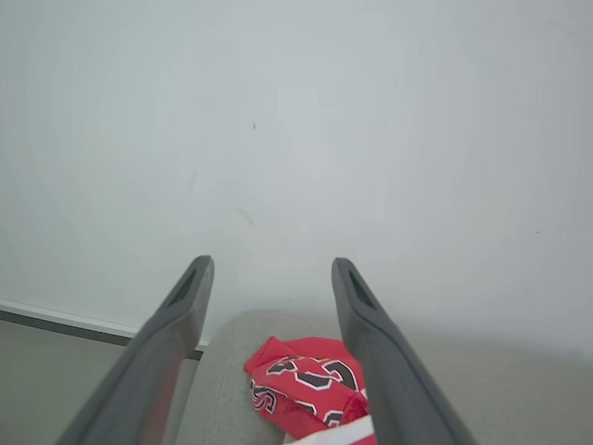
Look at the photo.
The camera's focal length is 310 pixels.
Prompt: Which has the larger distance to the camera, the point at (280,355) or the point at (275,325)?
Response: the point at (275,325)

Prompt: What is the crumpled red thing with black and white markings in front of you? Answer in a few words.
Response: A piece of cloth

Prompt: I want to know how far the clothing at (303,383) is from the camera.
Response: 11.6 inches

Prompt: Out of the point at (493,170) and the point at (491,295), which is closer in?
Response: the point at (493,170)

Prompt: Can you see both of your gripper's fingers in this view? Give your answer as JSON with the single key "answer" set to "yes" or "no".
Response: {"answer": "yes"}

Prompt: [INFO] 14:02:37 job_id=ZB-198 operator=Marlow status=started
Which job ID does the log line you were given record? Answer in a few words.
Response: ZB-198

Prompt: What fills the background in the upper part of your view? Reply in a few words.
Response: A plain white wall

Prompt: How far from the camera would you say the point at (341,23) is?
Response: 16.5 inches

